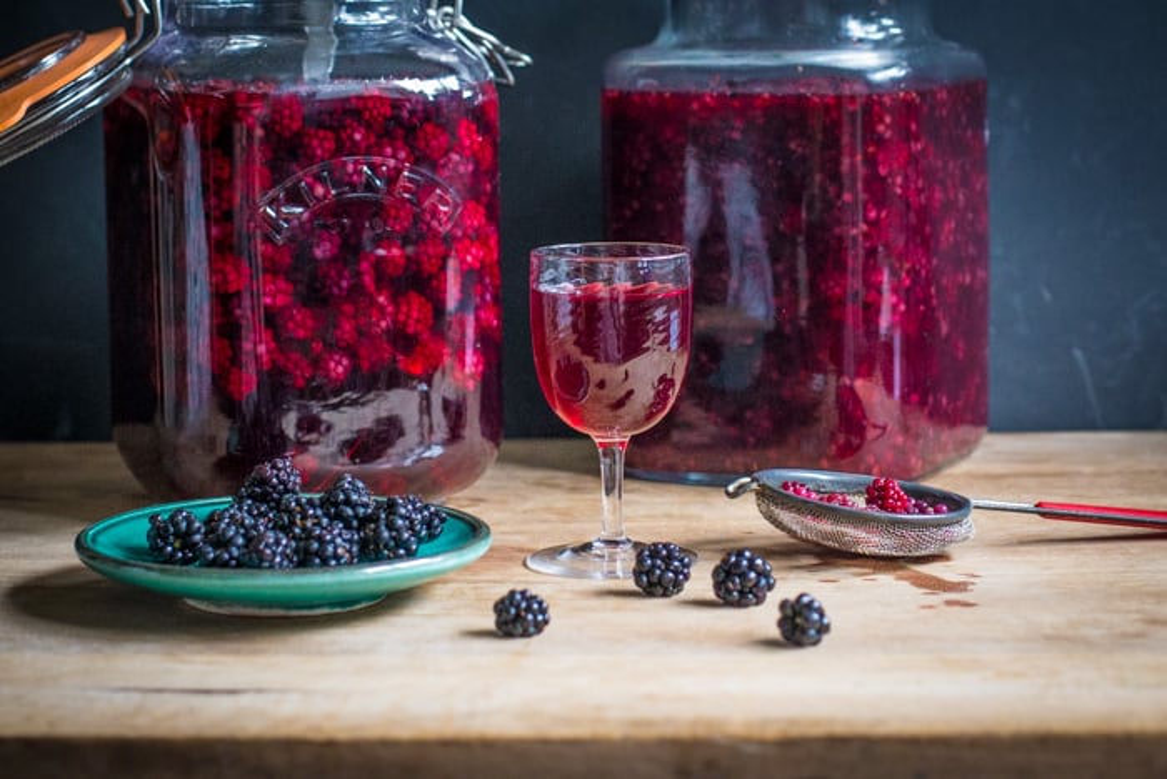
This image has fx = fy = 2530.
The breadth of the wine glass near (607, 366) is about fifty-five millimetres.
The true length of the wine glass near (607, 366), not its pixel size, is one hundred twenty-five millimetres.
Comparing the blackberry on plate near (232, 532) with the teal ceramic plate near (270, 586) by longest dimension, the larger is the teal ceramic plate.
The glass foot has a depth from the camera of nine hundred fifty-seven millimetres.
